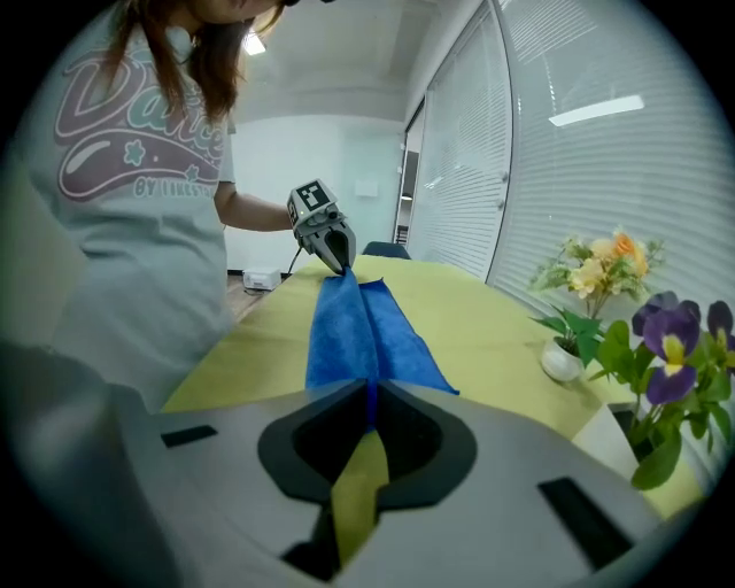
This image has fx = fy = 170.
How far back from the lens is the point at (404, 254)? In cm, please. ~119.1cm.
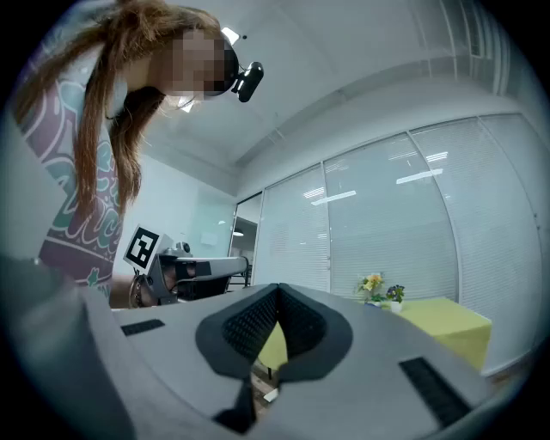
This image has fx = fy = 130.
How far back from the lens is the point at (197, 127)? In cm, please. ~209.6cm.
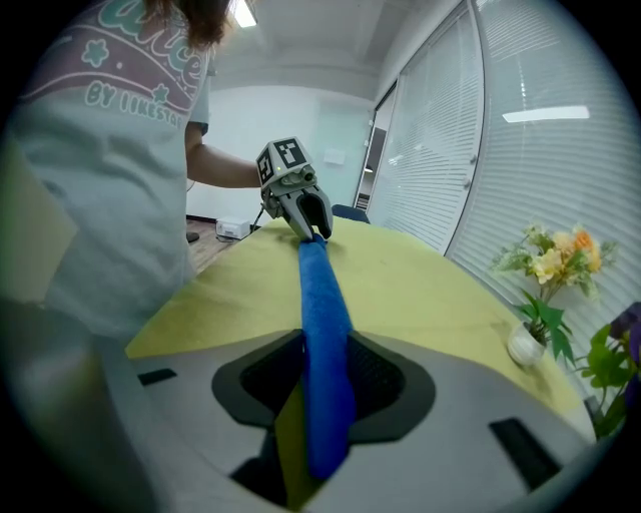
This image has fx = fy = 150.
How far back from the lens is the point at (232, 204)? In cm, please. ~228.1cm.
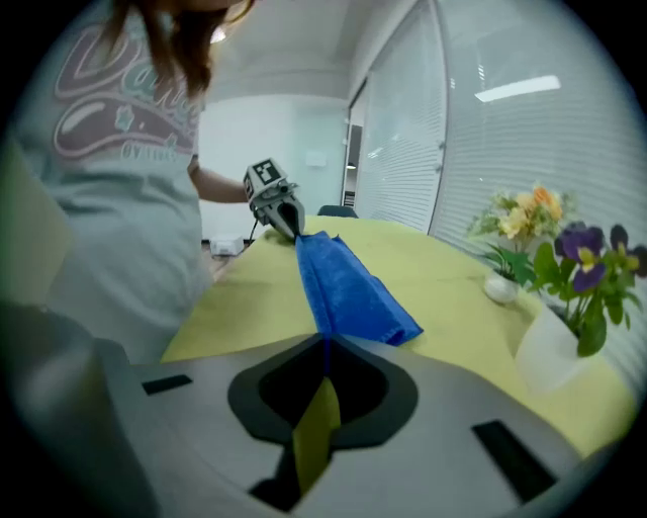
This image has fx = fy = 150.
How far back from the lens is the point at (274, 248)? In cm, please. ~29.3cm.
